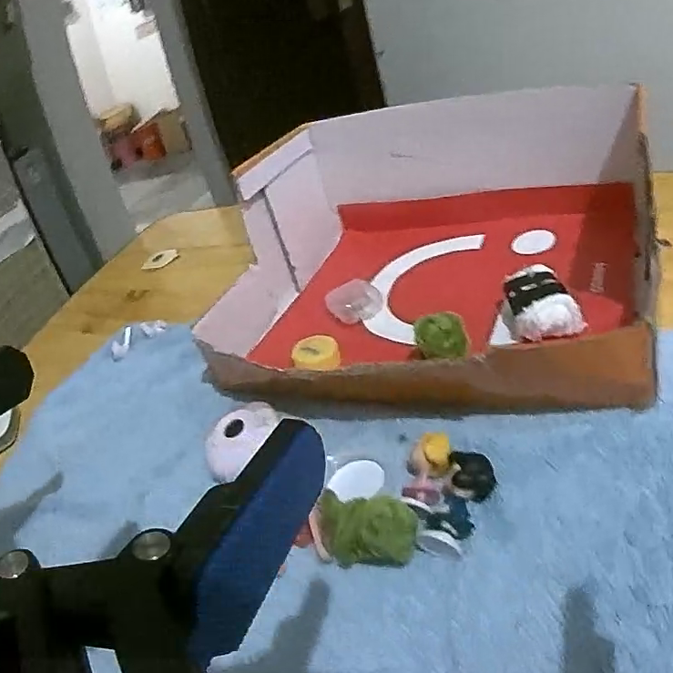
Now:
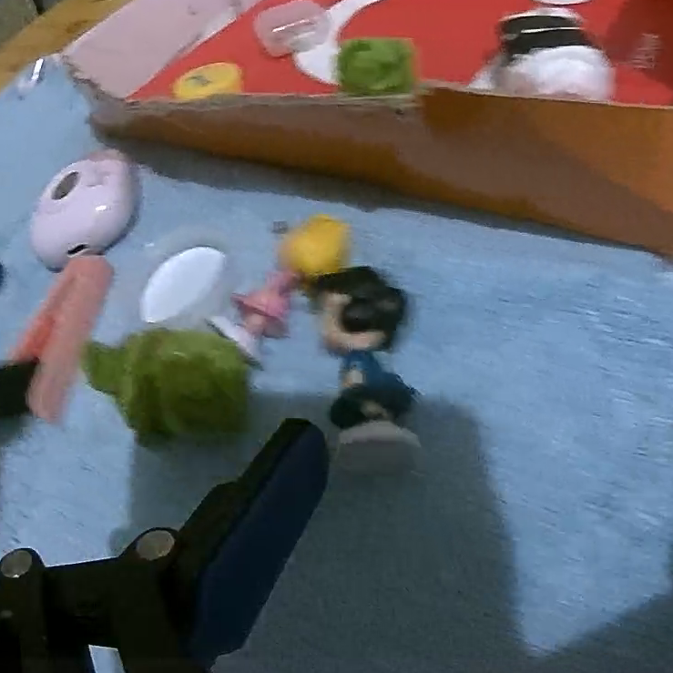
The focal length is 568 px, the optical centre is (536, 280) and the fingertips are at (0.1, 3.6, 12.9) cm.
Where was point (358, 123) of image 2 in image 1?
[441, 373]
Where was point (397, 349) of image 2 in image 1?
[497, 489]
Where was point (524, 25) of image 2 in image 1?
[519, 283]
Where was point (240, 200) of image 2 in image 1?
[365, 426]
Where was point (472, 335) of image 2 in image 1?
[536, 474]
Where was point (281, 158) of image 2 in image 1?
[383, 396]
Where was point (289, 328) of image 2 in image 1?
[438, 495]
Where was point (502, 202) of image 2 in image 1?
[534, 399]
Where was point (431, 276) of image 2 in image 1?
[505, 448]
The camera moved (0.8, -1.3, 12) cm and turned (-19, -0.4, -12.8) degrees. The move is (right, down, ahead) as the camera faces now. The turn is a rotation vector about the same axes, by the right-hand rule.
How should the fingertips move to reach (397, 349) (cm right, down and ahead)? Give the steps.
In image 1: (497, 489)
Lens distortion: small
With the camera's turn undone = (497, 489) rotated by (19, 0.4, 12.8) degrees = (481, 281)
Parallax in x = 481 - 397 = 84 px
Pixels from centre = 481 - 536 = -55 px
Depth = (focal length * move right - pixels from centre * move ahead) / parallax = (568 * 0.8 - (-55) * 12) / 84 = (454.4 - (-660)) / 84 = 1114.4 / 84 = 13.3 cm
Right of the camera = (x - centre x) * depth / focal length = (397 - 536) * 13.3 / 568 = -3.3 cm
Down from the camera = (y - centre y) * depth / focal length = (349 - 280) * 13.3 / 568 = 1.6 cm
Offset = (right, down, depth) - fingertips = (-3.3, 1.6, 13.3) - (0.1, 3.6, 12.9) = (-3.4, -2.0, 0.4) cm
Would the fingertips close on that exact spot? no
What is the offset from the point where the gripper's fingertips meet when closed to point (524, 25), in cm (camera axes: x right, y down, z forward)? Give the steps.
In image 1: (519, 283)
Lens distortion: too large to triangulate
Depth ≈ 19.8 cm
Right of the camera ≈ -0.5 cm
Down from the camera ≈ -9.6 cm
Offset = (right, down, depth) - fingertips = (-0.5, -9.6, 19.8) - (0.1, 3.6, 12.9) = (-0.6, -13.2, 6.9) cm
Would the fingertips close on that exact spot? no
